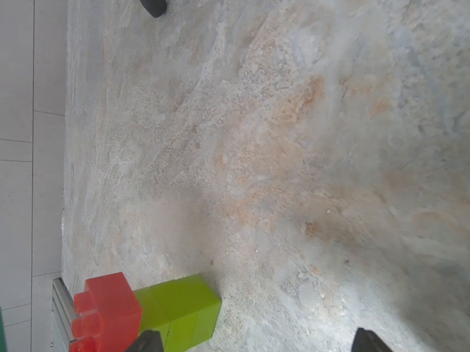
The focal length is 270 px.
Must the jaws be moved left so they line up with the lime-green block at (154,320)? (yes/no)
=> Yes
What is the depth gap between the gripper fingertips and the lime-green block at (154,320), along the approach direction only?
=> About 0.05 m
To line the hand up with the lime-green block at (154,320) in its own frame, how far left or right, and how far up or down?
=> Left: 0.06 m, down: 0.05 m
